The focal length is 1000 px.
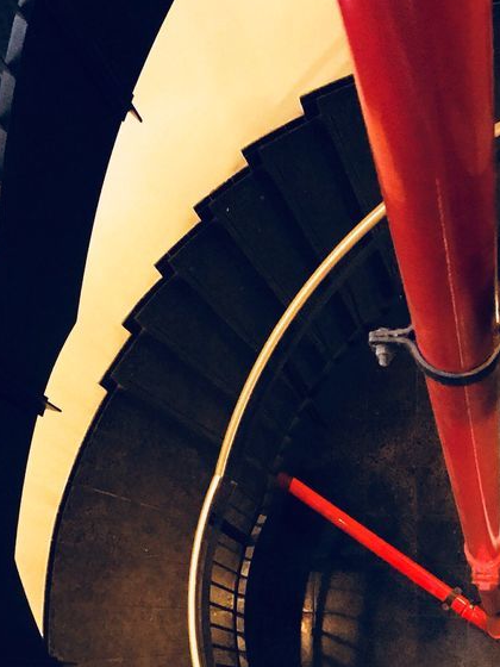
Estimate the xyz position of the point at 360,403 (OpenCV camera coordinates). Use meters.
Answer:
(1.02, 0.67, 9.48)

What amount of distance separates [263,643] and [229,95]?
15.8 ft

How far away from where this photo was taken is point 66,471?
770 centimetres

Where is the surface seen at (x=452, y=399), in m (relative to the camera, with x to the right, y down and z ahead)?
(0.76, 0.26, 3.88)

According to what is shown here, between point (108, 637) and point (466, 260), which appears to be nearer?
point (466, 260)

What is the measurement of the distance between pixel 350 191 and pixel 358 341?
56.9 inches

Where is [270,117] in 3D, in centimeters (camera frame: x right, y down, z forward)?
(14, -166, 814)

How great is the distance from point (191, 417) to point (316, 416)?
1.59 meters

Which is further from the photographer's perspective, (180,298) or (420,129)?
(180,298)

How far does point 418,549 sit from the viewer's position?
29.9ft

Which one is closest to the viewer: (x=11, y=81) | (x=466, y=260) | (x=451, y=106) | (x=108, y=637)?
(x=451, y=106)

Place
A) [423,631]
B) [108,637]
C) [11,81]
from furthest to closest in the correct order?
1. [423,631]
2. [108,637]
3. [11,81]

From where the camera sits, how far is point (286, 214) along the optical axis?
8234 millimetres

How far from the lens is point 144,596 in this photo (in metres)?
7.70

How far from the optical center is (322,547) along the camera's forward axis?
9546mm

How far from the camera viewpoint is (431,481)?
9223 millimetres

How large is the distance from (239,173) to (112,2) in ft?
13.1

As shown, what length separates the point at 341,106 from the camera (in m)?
8.06

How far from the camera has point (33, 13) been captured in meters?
3.83

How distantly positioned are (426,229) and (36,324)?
2.33 m

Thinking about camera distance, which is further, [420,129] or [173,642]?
[173,642]

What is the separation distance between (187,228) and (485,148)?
579cm

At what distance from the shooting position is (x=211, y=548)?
25.4 ft
